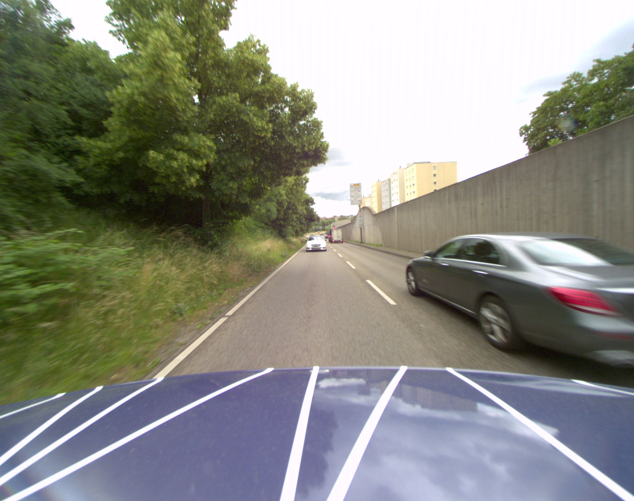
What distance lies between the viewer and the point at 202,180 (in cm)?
961

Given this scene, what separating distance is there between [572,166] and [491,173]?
8.92ft

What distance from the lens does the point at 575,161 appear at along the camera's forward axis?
5.62m

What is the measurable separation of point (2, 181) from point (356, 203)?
31342 millimetres

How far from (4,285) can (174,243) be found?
6.78 metres

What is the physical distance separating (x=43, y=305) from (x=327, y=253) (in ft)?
59.3

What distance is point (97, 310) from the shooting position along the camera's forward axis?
445cm

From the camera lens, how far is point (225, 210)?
1307 cm

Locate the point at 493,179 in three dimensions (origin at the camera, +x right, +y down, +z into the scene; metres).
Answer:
(5.70, -2.29, 8.30)

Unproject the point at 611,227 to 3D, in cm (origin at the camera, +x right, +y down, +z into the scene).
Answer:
(572, -45, 503)

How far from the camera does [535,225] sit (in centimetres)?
682

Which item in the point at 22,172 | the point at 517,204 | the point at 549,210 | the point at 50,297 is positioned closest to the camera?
the point at 50,297

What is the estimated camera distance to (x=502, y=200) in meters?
7.97

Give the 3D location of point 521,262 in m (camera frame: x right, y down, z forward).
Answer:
(2.52, 0.14, 3.23)

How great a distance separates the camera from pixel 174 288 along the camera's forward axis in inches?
250

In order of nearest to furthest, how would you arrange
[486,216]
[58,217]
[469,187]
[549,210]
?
[58,217] → [549,210] → [486,216] → [469,187]

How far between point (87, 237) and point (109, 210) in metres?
2.82

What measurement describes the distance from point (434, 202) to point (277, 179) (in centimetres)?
772

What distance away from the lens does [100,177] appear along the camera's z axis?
732cm

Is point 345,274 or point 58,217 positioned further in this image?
point 345,274

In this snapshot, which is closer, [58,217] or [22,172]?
[22,172]

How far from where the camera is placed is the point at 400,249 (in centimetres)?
1893

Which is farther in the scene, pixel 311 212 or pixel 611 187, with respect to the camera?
pixel 311 212
